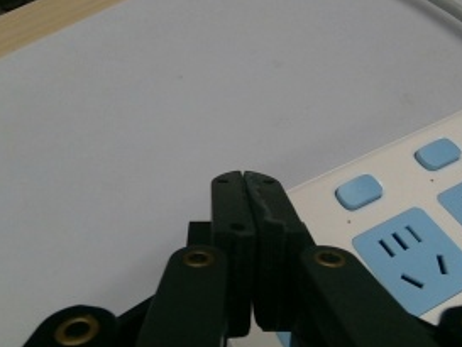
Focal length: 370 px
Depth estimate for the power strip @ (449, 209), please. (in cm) approx. 14.6 cm
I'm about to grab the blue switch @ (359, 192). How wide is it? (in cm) approx. 1.1 cm
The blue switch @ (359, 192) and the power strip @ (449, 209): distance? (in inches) approx. 1.4 in
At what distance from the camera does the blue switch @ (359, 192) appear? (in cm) approx. 15.1 cm
